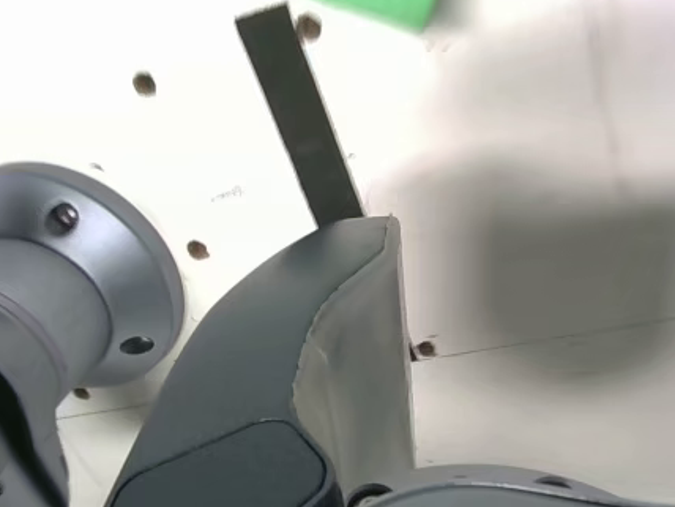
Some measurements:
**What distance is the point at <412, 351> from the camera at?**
262 mm

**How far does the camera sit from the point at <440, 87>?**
208 mm

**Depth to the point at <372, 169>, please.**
226 mm

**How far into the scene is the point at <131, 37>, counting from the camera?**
221 mm

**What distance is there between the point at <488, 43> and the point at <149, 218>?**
147 mm

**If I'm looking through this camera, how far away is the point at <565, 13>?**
189 mm

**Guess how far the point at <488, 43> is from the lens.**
198 mm

